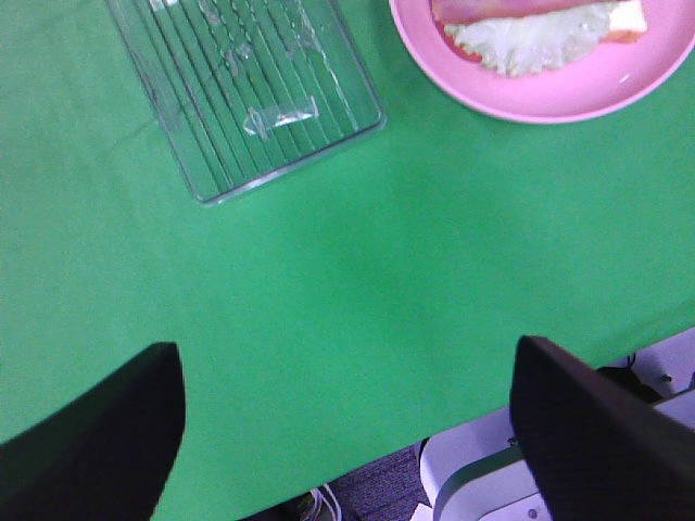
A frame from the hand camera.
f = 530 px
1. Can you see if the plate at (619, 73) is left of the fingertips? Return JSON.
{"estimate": false}
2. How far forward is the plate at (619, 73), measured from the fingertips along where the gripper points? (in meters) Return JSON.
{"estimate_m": 0.280}
